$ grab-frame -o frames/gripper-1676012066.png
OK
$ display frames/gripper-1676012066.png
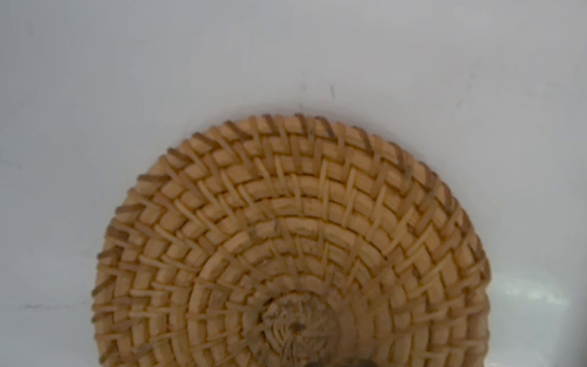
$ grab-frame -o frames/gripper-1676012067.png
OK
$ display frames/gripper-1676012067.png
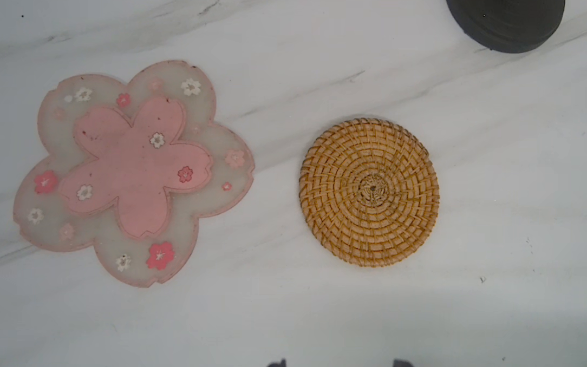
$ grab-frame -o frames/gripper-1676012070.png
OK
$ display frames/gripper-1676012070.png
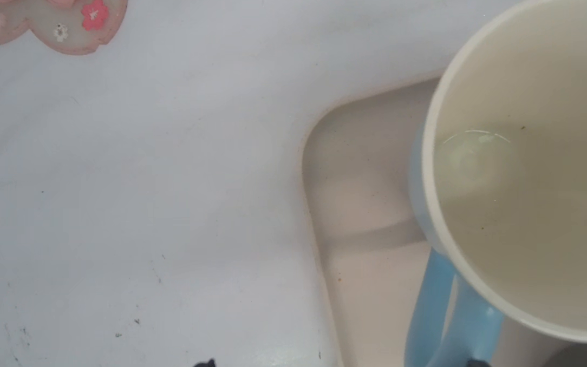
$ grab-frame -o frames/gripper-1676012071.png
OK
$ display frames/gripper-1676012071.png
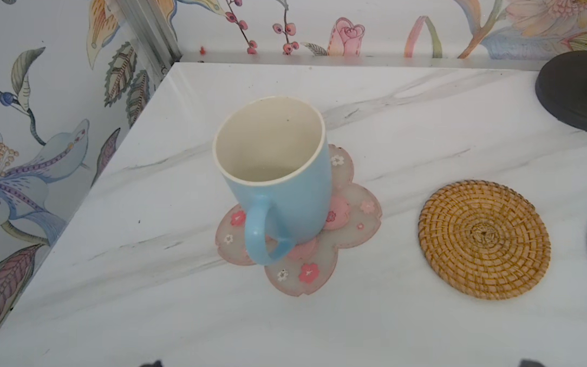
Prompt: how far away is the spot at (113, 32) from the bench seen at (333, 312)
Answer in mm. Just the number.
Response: 447

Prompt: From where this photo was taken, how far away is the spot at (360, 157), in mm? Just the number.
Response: 380

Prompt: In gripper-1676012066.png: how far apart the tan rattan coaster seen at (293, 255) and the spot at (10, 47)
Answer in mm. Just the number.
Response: 89

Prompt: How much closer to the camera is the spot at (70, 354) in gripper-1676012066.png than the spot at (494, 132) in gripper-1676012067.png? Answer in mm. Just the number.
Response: 169

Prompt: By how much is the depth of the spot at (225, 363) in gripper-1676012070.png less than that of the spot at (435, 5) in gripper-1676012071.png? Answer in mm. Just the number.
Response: 217

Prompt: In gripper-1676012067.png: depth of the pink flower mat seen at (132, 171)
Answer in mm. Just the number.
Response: 275

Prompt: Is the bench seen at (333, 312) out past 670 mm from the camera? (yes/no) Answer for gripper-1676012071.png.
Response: No

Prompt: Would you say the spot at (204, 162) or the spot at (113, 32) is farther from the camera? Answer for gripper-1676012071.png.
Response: spot at (113, 32)

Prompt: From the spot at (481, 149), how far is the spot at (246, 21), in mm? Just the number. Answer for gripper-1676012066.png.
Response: 67

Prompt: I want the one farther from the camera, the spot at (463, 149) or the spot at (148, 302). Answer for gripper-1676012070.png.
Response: spot at (148, 302)

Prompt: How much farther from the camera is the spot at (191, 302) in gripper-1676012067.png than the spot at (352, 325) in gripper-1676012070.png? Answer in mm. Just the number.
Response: 64

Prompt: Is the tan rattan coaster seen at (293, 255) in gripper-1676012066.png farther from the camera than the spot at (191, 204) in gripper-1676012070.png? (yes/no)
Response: No

